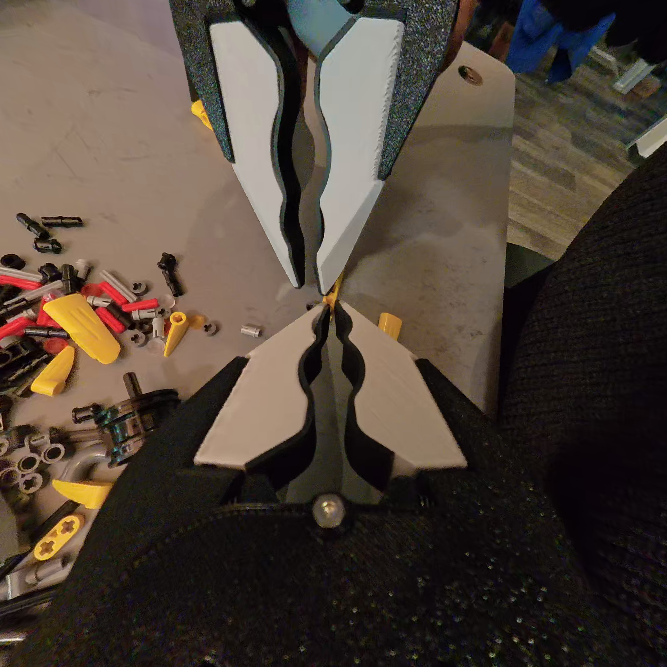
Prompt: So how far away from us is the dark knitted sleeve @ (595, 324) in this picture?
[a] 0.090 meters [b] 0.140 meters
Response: b

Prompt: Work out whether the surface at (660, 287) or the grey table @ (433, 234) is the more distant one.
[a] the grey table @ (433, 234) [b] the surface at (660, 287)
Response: a

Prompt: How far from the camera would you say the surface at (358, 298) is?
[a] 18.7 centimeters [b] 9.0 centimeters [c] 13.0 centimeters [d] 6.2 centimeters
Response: a

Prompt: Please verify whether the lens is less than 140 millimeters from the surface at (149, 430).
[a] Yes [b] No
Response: a

